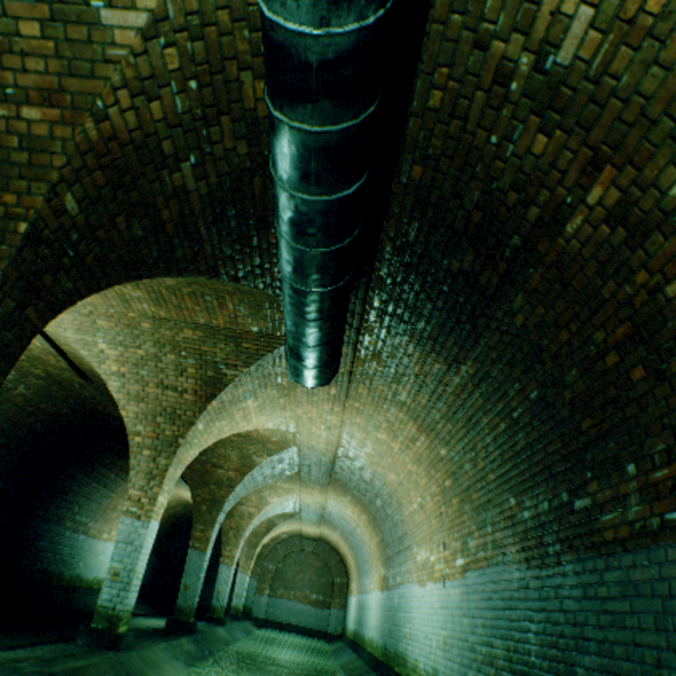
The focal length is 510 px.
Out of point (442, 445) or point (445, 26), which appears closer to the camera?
point (445, 26)

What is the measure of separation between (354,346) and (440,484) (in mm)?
2739

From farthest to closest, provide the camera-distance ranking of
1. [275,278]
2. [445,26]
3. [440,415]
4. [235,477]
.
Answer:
[235,477]
[440,415]
[275,278]
[445,26]

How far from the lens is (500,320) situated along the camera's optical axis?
484cm

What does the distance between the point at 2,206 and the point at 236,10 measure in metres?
2.02

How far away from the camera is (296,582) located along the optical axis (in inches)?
991

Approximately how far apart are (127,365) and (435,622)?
6.16 meters

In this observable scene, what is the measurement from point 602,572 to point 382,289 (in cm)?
327

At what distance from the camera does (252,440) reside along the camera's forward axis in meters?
11.5

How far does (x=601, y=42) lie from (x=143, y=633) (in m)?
10.8

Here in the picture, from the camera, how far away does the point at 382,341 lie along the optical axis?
6.58 metres

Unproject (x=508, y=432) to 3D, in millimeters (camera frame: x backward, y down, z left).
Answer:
(-5403, 997, -1717)

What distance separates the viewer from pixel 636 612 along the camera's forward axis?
3.20 m

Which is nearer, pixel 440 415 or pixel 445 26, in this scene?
pixel 445 26

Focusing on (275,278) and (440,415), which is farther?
(440,415)

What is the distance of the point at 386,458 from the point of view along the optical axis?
980 cm

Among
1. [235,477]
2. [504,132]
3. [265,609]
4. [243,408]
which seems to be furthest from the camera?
[265,609]

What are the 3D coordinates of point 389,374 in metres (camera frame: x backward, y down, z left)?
(-7.21, 0.54, -0.68)

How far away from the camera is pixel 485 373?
5453 mm

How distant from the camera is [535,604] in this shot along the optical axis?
4519mm

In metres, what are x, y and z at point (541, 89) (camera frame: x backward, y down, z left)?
(-3.32, -1.42, -1.16)

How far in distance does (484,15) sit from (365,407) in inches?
242

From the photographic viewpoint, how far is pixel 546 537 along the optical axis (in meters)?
4.54
